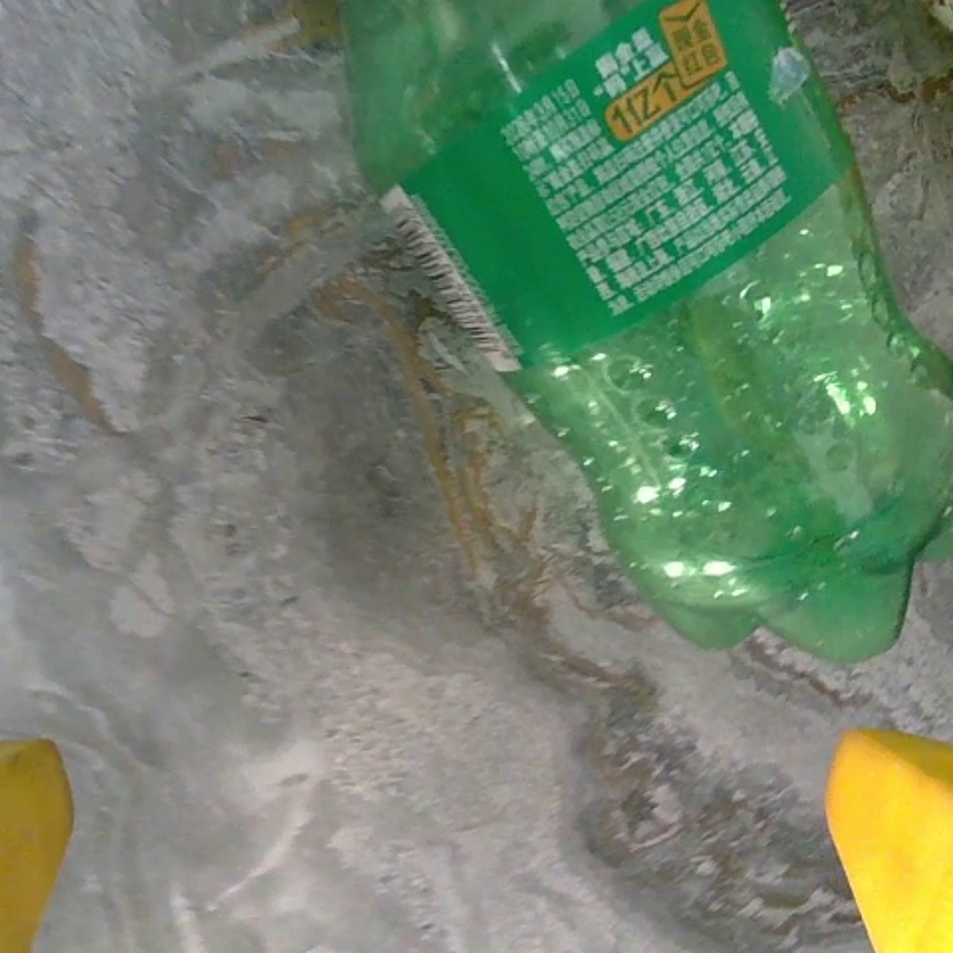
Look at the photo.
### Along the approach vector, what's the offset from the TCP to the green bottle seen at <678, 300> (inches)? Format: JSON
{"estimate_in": 1.2}

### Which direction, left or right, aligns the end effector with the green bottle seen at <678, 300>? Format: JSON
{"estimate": "right"}

